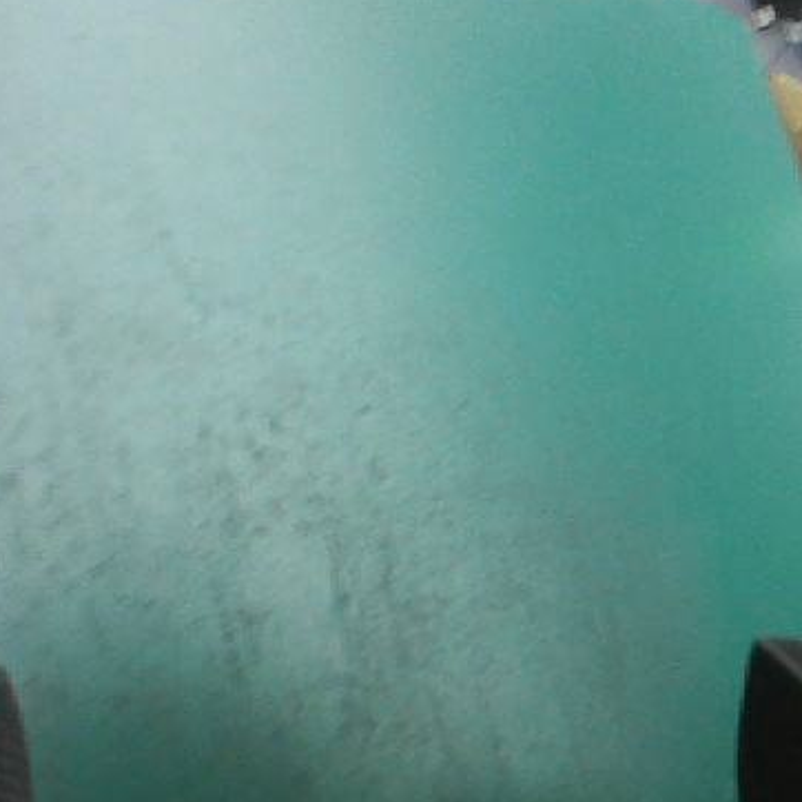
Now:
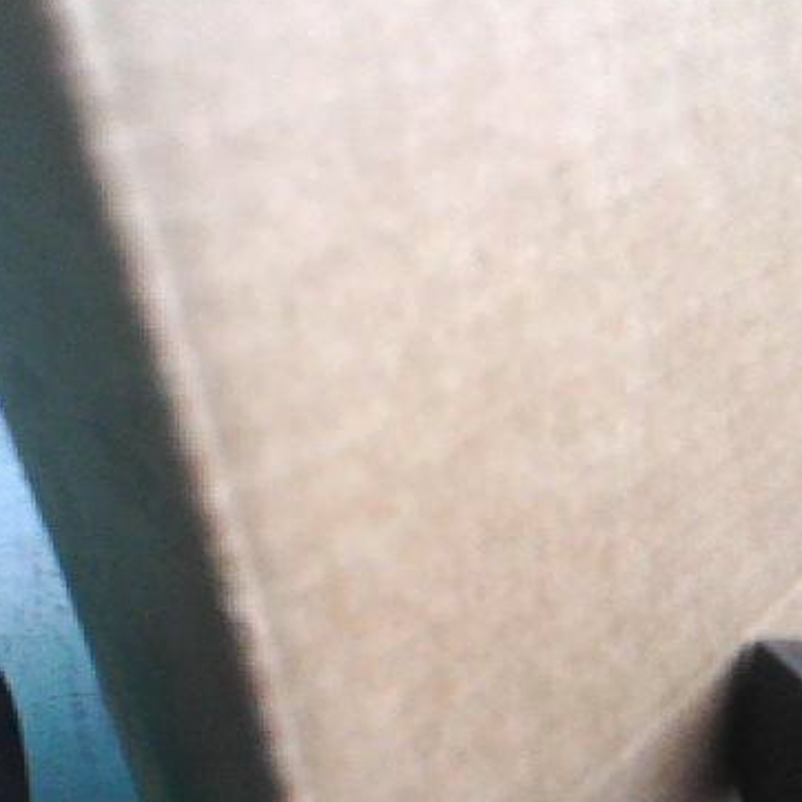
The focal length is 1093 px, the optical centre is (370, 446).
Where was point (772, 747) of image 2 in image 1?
on the gripper
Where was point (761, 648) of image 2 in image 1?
on the gripper
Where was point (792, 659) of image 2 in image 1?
on the gripper
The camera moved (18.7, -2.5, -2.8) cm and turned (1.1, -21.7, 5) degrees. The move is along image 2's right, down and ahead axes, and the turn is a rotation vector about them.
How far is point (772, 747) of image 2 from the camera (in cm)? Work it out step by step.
Same point in image 1: it moves with the camera, so can't triangulate
Depth by eye ≈ 11.1 cm
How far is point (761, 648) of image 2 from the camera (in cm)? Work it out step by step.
Same point in image 1: it moves with the camera, so can't triangulate
Depth by eye ≈ 11.4 cm
